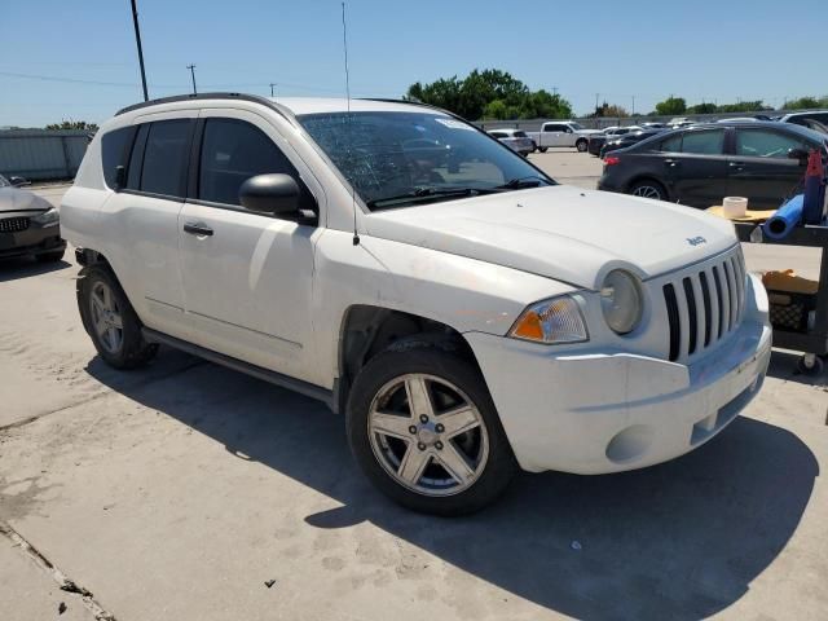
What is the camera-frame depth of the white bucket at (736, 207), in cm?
475.0
